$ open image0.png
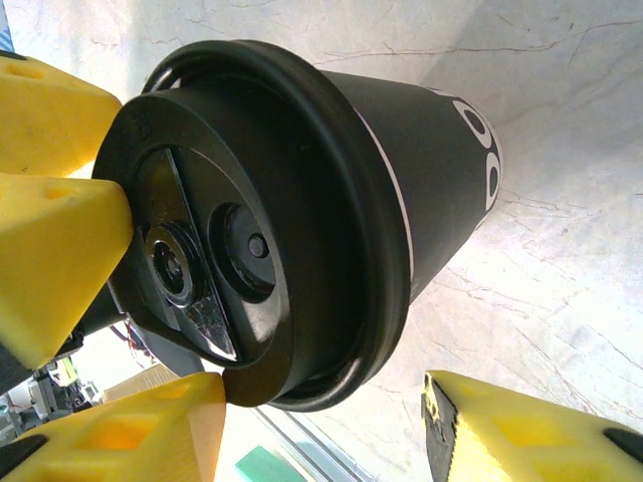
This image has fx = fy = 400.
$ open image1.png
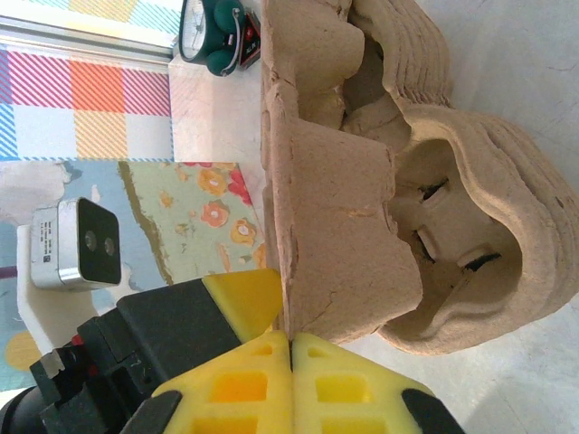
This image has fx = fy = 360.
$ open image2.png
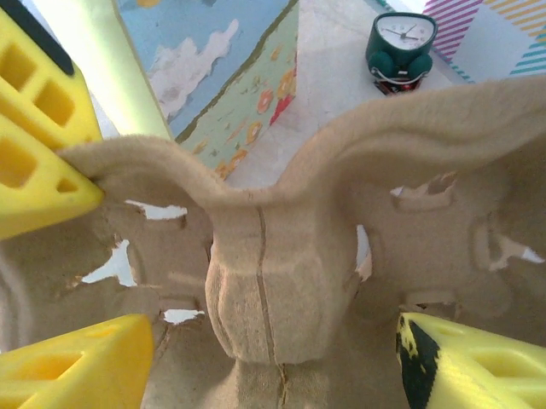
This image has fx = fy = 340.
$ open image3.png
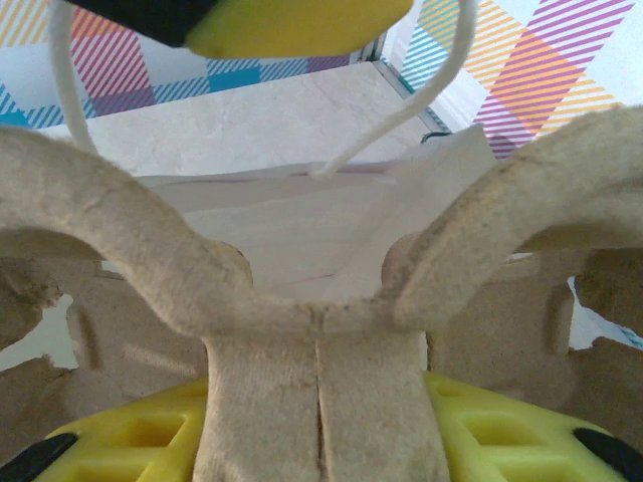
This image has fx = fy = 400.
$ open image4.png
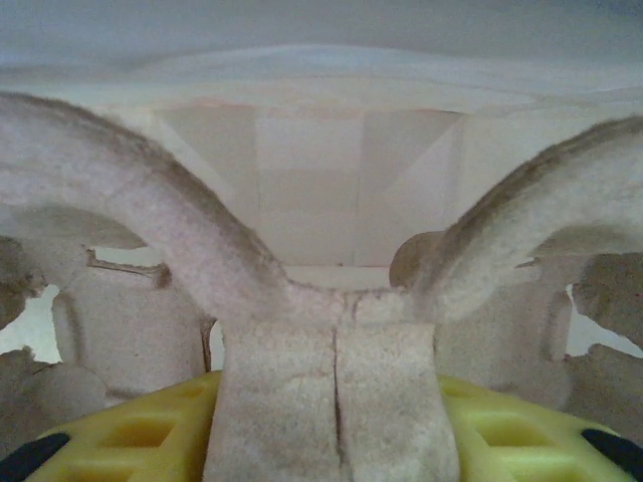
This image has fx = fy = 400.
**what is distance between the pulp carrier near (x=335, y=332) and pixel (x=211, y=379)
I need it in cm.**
3.5 centimetres

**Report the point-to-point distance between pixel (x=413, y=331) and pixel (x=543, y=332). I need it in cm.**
5.7 centimetres

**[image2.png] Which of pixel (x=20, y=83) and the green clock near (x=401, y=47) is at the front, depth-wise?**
Pixel (x=20, y=83)

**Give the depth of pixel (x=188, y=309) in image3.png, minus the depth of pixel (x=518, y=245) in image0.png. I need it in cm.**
-9.5 centimetres

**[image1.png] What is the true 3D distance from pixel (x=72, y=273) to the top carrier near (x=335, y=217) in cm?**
12.4 centimetres

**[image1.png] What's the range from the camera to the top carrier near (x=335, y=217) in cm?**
11.3 centimetres

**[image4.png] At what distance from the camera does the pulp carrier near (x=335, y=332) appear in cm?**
6.4 centimetres

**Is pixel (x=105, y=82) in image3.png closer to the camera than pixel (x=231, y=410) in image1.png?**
No

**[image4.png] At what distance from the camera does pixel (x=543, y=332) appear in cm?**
10.2 centimetres

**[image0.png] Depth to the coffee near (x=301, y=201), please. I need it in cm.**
6.2 centimetres

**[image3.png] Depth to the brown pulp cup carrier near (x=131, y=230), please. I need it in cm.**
6.0 centimetres

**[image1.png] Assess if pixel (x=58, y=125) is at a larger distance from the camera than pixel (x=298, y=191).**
Yes

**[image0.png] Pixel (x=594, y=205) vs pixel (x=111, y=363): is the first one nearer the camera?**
Yes

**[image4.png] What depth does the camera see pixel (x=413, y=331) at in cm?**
6.5 centimetres

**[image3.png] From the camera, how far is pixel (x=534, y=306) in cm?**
10.5 centimetres

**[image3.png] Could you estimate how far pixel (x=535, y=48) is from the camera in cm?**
44.4 centimetres

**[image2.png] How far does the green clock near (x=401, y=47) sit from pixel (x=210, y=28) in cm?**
29.7 centimetres

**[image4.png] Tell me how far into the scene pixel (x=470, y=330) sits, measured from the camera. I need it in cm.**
10.1 centimetres

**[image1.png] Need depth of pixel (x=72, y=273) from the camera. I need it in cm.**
15.9 centimetres

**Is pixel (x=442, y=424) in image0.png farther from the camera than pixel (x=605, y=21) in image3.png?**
No

